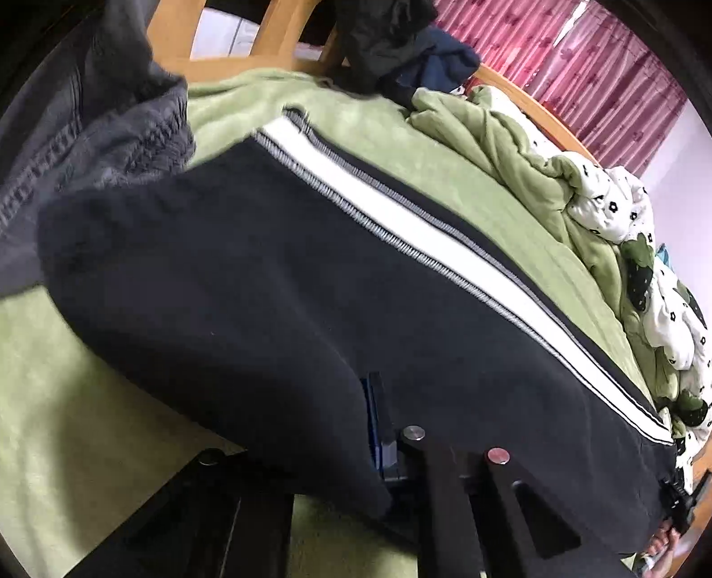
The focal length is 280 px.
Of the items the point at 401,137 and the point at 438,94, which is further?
the point at 438,94

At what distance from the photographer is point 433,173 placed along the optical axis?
1.186ft

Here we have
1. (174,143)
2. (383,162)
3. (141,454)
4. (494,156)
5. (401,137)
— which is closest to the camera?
(141,454)

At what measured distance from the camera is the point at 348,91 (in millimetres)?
520

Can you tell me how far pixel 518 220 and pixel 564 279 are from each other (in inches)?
5.11

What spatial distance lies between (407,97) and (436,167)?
34.6 centimetres

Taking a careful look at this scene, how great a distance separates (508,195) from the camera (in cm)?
48.8

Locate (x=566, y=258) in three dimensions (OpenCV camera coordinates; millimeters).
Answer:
(439, -72, 454)

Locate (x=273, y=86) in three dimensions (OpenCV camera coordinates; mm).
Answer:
(-127, -323, 336)

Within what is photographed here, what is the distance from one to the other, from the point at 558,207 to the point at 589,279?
18.1 centimetres

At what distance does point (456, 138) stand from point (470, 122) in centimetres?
6.2

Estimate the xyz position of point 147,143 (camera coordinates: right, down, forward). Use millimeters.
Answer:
(-162, -120, 149)

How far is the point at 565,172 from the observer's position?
16.96 inches

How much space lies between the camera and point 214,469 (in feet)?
0.193

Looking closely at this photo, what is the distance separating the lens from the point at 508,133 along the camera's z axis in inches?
18.37

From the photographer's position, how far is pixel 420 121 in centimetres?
50.3

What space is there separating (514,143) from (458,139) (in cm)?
12.9

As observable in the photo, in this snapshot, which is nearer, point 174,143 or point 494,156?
point 174,143

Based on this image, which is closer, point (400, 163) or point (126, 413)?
point (126, 413)

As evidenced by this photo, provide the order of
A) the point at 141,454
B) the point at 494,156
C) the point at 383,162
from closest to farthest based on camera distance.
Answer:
the point at 141,454 < the point at 383,162 < the point at 494,156

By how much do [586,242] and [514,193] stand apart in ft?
0.723

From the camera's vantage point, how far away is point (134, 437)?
70 millimetres

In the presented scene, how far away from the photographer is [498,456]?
6.8 centimetres
